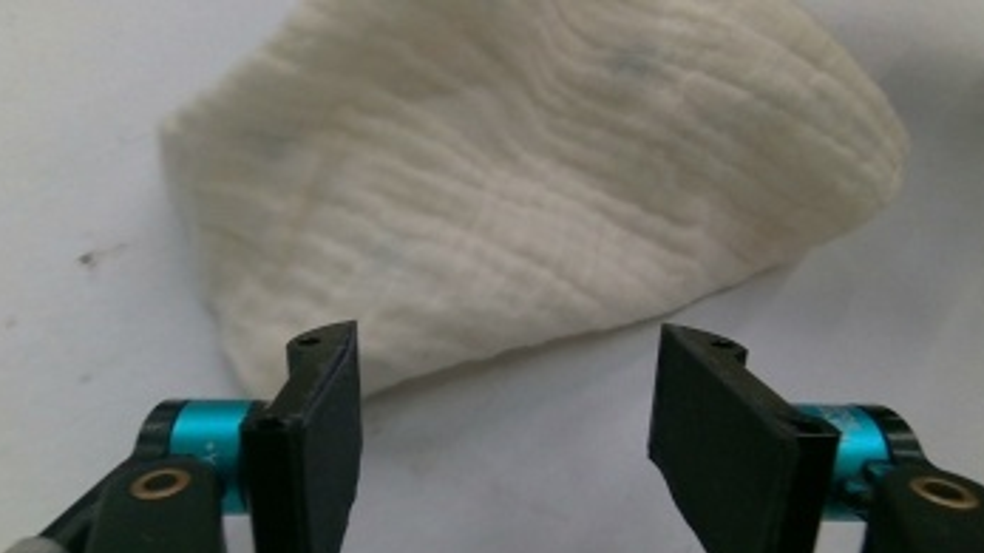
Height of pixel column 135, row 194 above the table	0.0 centimeters
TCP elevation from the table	4.1 centimeters
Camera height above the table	13.7 centimeters
